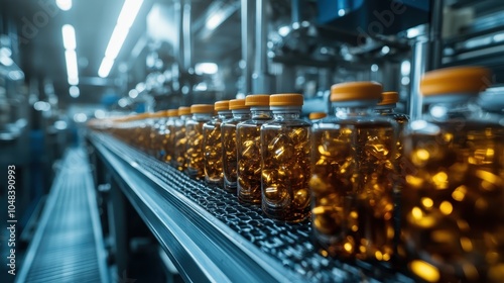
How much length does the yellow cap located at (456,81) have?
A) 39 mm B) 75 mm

A

